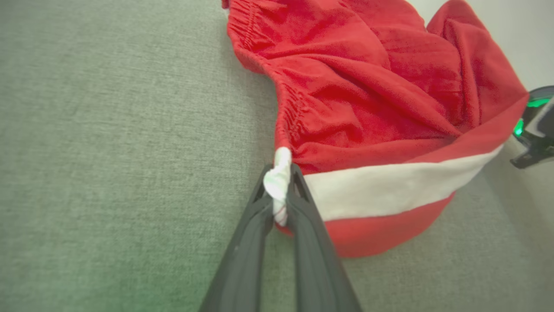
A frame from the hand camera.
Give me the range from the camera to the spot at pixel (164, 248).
9.5 cm
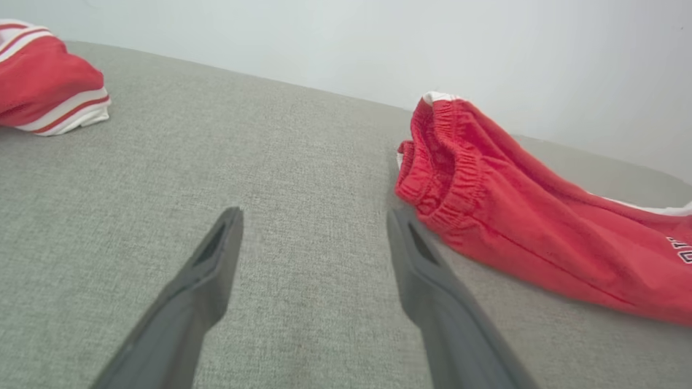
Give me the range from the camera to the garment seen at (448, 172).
26.9 cm
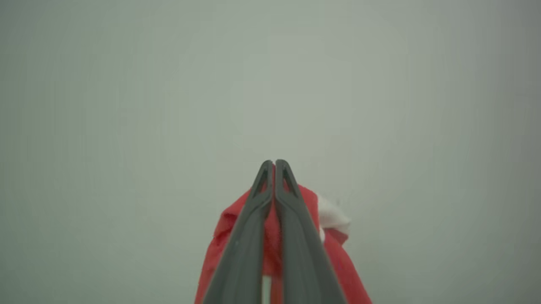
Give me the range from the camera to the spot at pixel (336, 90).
45.4 cm
